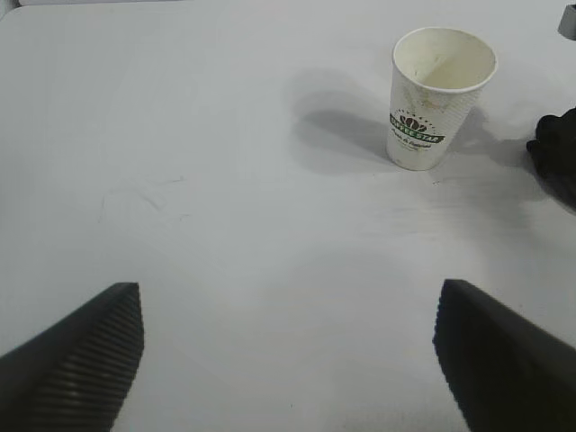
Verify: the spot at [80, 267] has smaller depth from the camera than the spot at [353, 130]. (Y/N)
Y.
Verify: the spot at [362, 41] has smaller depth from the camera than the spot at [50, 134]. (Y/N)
N.
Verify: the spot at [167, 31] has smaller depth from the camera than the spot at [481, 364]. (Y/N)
N.
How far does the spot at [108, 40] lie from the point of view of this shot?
596 mm.
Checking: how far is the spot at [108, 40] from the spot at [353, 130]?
341 mm.
